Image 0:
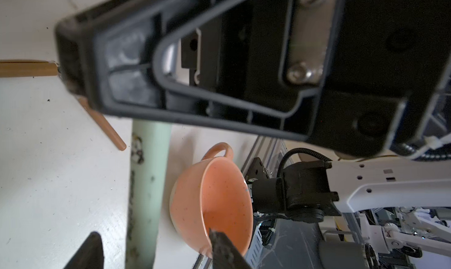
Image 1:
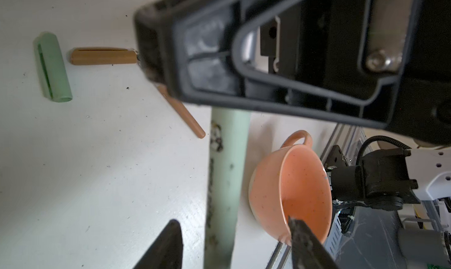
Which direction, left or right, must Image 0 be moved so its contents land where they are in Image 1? right
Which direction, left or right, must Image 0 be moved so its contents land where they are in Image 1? right
